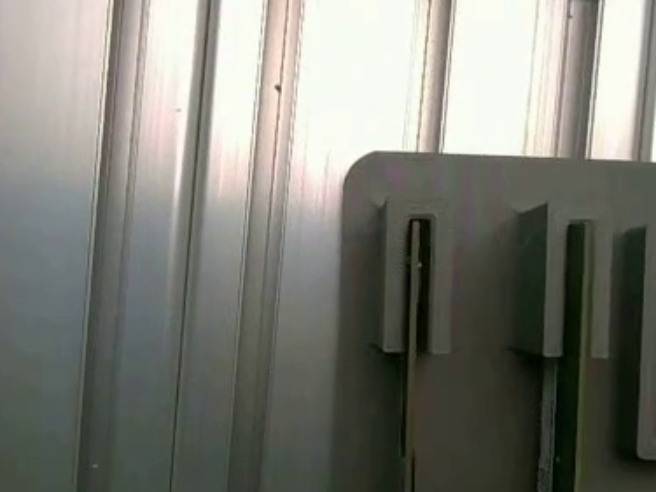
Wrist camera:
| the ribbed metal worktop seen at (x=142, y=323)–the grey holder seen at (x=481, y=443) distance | 9.4 cm |
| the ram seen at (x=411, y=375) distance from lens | 15.4 cm |
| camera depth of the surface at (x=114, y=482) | 17.7 cm |
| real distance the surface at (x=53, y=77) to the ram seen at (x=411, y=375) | 12.0 cm |
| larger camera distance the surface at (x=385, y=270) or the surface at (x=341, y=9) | the surface at (x=341, y=9) |
